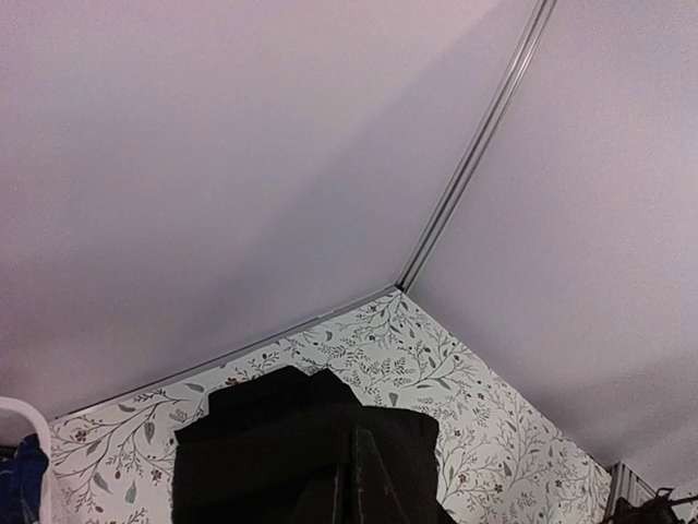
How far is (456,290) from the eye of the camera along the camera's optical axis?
857mm

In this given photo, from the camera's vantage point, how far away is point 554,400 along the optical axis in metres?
0.71

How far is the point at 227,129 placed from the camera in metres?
0.33

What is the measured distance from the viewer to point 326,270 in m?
0.64

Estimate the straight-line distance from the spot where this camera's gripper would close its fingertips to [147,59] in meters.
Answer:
0.29

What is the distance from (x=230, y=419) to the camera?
1.510 feet

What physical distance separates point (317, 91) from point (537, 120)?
0.52m

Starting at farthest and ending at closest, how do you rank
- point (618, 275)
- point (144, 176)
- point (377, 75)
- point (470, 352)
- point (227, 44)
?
point (470, 352)
point (618, 275)
point (377, 75)
point (144, 176)
point (227, 44)

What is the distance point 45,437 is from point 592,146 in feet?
2.94

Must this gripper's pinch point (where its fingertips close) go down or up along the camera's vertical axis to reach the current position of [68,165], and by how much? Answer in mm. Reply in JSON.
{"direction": "up", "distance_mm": 125}

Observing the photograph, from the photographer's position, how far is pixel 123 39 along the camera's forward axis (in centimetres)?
20.7

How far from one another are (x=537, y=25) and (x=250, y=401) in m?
0.86

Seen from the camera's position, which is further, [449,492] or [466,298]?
[466,298]

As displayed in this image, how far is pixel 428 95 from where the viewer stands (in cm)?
52.4

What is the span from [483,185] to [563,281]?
10.66 inches

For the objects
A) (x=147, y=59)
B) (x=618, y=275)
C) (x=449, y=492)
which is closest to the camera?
(x=147, y=59)

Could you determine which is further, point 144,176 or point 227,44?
point 144,176

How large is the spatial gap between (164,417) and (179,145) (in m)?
0.35

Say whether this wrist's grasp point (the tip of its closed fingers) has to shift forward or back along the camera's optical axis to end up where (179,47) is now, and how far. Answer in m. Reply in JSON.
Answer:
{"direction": "forward", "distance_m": 0.150}

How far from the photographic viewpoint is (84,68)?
0.20 m

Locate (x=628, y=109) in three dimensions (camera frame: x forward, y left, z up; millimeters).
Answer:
(527, -538, 280)

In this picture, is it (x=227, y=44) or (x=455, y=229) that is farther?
(x=455, y=229)

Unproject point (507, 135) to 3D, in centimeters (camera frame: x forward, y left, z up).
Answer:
(71.2, -34.5, 25.7)

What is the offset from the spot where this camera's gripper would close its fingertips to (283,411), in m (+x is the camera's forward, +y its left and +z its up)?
(0.408, 0.091, -0.170)

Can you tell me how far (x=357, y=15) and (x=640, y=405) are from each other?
2.910ft

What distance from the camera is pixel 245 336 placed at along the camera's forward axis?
0.58 m

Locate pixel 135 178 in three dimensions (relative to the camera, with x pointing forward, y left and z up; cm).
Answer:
(29.0, 18.6, 7.0)
